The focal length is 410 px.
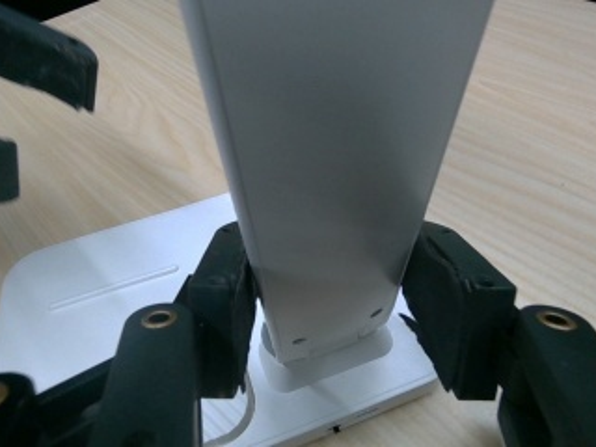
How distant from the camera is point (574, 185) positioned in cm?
21.4

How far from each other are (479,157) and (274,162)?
207 mm

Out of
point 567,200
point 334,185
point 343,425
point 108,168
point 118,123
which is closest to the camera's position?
point 334,185

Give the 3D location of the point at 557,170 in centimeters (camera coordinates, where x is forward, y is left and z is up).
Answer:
(22.2, -14.3, 2.9)

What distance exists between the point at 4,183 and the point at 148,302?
8.1 cm

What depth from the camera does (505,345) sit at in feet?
0.233

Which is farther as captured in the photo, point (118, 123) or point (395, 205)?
point (118, 123)

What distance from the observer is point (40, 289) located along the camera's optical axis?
18.6 cm

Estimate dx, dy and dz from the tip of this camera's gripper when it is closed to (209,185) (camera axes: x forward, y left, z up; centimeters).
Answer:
(12.1, 5.9, 2.8)

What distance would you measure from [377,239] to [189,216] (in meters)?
0.143

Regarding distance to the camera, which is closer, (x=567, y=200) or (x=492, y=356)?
(x=492, y=356)

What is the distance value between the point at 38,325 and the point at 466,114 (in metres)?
0.261

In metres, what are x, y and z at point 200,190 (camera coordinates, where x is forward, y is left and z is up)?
(0.231, 0.056, 0.019)

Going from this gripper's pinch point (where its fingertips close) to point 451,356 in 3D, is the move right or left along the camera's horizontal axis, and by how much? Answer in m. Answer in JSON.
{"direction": "right", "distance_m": 0.021}

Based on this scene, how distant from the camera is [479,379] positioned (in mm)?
74

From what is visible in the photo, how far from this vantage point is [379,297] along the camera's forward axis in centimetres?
9.8

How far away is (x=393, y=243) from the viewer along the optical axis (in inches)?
3.20

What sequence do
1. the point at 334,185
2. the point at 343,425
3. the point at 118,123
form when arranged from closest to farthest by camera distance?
the point at 334,185 < the point at 343,425 < the point at 118,123

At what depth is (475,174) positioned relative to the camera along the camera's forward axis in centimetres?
22.4

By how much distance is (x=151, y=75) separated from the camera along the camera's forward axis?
0.317 m

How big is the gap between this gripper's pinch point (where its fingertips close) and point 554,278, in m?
0.127

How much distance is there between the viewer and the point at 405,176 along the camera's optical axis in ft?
0.218

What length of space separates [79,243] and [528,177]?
0.784ft

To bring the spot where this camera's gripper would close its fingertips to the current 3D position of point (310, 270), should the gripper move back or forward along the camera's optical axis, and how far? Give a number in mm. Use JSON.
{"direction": "back", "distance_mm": 31}

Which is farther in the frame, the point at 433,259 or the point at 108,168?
the point at 108,168

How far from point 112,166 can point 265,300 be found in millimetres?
203

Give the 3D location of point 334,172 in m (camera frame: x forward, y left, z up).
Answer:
(0.062, -0.006, 0.008)
